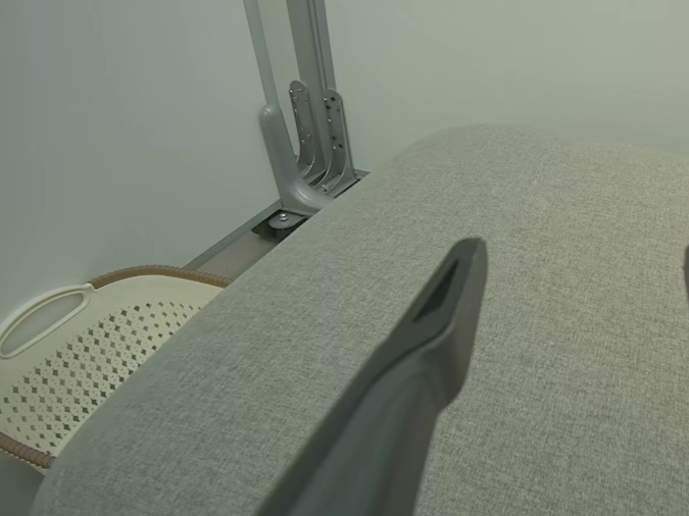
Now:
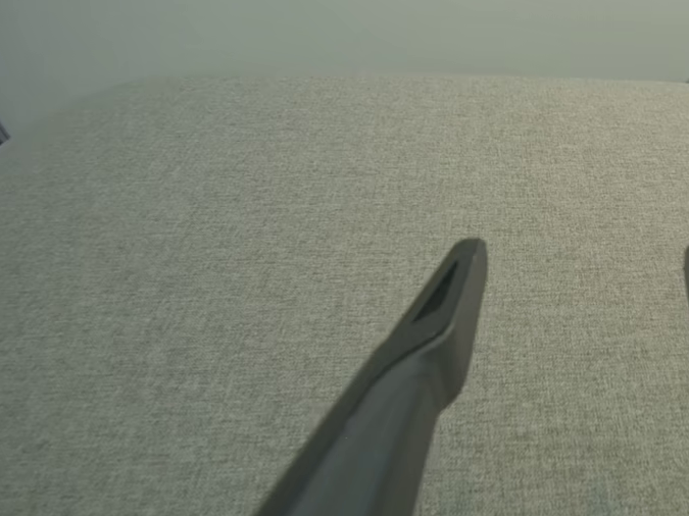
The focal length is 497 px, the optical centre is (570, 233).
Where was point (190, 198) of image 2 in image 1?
[546, 197]
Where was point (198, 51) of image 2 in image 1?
[496, 110]
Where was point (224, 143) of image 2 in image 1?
[559, 171]
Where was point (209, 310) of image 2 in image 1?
[569, 257]
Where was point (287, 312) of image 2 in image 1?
[612, 269]
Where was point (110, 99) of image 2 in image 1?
[484, 132]
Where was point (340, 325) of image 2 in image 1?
[643, 283]
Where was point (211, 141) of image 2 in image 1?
[551, 168]
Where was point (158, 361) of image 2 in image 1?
[545, 275]
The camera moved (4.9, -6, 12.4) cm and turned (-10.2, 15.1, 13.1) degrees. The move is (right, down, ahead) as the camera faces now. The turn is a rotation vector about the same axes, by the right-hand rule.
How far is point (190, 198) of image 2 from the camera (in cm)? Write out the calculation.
Same point in image 1: (546, 197)
Lens distortion: too large to triangulate
Depth: about 22.3 cm
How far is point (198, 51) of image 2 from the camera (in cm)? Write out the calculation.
Same point in image 1: (496, 110)
Lens distortion: too large to triangulate
Depth: about 49.5 cm
